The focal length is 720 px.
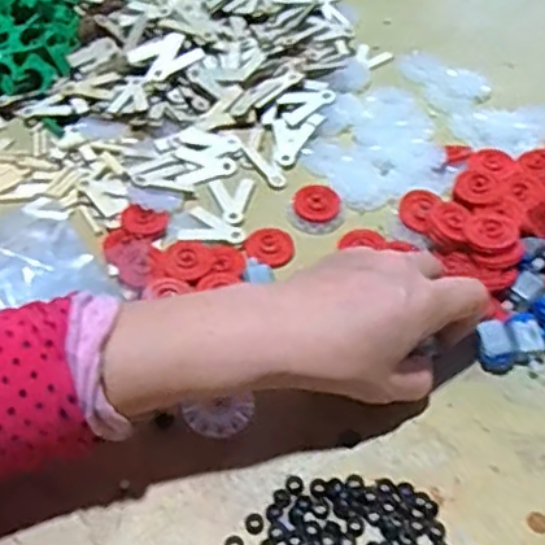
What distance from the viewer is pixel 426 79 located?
1.990 ft

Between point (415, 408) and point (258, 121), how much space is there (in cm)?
25.9

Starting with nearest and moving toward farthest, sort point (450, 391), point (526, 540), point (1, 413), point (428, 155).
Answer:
point (1, 413) < point (526, 540) < point (450, 391) < point (428, 155)

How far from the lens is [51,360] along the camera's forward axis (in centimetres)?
31.3

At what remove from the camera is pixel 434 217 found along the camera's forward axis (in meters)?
0.484

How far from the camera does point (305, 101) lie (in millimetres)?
560

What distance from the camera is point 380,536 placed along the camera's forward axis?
1.199 ft

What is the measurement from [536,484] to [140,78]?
39.7 cm

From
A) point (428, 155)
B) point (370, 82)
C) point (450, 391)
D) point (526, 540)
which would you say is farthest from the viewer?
point (370, 82)

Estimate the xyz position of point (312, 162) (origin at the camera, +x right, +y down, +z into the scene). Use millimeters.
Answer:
(29, -81, 533)

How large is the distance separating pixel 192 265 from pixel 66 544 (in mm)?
180

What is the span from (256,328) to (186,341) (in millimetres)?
34

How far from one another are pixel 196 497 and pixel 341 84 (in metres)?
0.347

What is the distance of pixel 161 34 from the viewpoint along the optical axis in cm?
57.4

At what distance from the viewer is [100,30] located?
58.2 centimetres

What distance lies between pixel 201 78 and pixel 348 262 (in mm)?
259

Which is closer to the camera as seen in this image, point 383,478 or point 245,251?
point 383,478

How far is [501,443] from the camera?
40.5 centimetres

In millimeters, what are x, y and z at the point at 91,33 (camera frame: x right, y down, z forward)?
(-148, -196, 580)

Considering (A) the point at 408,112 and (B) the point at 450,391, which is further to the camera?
(A) the point at 408,112

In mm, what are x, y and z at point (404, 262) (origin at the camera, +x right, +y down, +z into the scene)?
(68, -5, 378)

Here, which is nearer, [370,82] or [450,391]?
[450,391]

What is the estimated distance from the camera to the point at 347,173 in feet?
1.714
